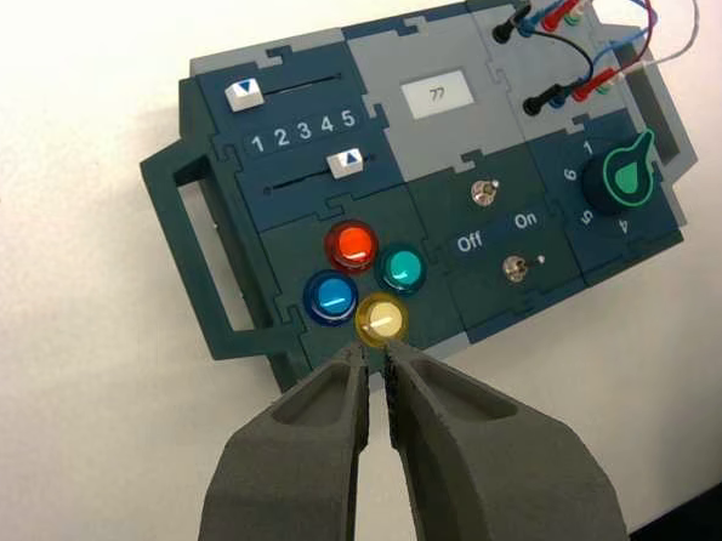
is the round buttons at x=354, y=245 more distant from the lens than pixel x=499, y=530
yes
